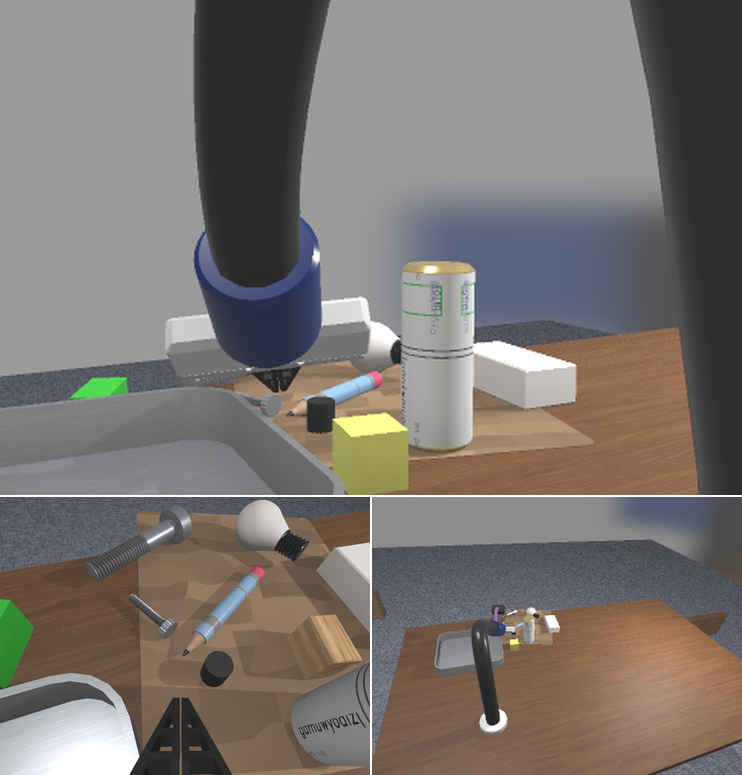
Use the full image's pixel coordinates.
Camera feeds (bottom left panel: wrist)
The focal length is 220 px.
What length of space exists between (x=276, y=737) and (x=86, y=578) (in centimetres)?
22.4

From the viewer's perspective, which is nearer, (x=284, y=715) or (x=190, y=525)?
(x=284, y=715)

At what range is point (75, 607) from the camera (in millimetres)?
203

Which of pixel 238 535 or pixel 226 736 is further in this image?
pixel 238 535

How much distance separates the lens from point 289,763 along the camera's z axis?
157 millimetres

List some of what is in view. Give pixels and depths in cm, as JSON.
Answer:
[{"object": "block", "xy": [322, 647], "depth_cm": 16.9}, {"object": "cap", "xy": [216, 668], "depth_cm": 16.3}, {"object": "bolt", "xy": [165, 625], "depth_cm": 18.3}, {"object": "marker", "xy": [224, 610], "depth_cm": 20.2}, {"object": "bulb", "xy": [268, 530], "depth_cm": 23.6}]

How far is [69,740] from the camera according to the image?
0.15 m

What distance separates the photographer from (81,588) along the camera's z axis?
0.708 feet

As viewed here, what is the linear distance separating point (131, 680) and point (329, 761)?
15.1 centimetres

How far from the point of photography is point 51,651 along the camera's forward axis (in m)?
0.18

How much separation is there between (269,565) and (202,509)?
6.791 ft

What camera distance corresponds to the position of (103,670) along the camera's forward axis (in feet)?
0.58

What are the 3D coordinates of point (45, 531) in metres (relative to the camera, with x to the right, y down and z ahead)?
(-1.034, -0.771, 1.618)

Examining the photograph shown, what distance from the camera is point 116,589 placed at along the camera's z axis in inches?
8.68

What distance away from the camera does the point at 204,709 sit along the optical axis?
169 millimetres

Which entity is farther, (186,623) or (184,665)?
(186,623)

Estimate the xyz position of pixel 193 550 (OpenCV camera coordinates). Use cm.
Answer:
(1.1, -10.3, 26.4)

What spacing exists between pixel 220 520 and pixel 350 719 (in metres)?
0.28
